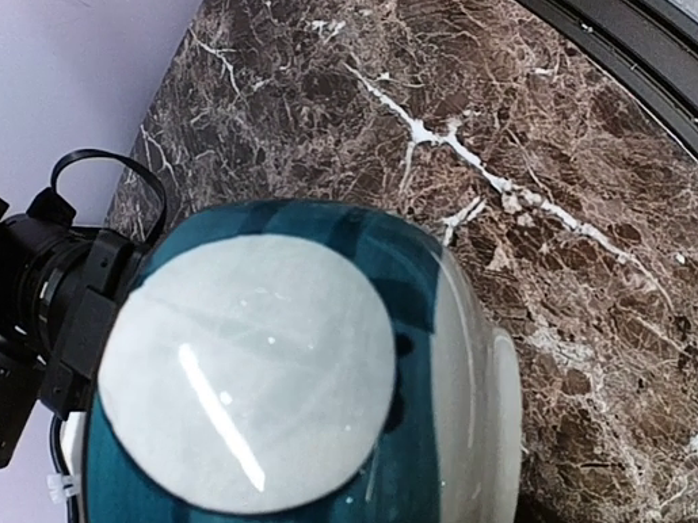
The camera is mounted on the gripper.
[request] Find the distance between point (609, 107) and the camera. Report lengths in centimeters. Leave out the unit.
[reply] 22.0
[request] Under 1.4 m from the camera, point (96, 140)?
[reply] yes
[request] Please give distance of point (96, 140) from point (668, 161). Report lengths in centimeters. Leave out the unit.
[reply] 79.5
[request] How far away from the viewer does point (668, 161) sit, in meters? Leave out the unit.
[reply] 0.199
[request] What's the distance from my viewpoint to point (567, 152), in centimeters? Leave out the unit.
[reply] 23.8
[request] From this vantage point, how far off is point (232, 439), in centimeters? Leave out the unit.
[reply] 5.3
